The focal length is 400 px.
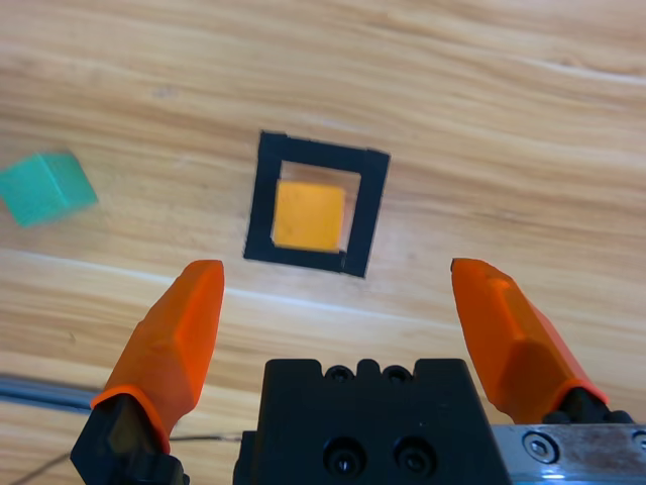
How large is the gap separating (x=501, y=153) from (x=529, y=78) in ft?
0.190

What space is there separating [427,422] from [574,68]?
1.084ft

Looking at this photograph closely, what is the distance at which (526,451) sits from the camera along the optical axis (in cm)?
7.2

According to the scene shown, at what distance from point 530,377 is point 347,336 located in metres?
0.243

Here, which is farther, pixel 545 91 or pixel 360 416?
pixel 545 91

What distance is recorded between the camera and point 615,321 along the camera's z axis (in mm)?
337

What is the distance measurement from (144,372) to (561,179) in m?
0.332

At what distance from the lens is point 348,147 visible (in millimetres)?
308

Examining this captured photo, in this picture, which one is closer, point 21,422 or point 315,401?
point 315,401

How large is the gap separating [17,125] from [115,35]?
4.13 inches

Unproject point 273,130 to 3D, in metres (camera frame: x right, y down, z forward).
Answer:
(-0.038, -0.093, 0.306)

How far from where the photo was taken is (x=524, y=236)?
1.056 ft

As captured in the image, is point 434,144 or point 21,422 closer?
point 434,144

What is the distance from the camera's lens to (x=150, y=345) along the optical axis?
97mm

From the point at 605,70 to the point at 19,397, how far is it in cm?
54.0

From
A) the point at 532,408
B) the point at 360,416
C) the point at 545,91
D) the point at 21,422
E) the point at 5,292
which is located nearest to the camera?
the point at 360,416

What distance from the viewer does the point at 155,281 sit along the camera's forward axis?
1.080 feet

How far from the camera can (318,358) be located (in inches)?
13.49

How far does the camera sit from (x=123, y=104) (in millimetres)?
302

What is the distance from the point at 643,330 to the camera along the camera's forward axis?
338 mm

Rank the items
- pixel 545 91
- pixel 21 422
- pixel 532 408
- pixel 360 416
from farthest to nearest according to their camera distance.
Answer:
pixel 21 422 > pixel 545 91 > pixel 532 408 > pixel 360 416

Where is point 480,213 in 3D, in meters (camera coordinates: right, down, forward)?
(0.128, -0.030, 0.318)

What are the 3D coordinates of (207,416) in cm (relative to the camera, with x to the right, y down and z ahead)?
(-10.4, 14.9, 35.4)
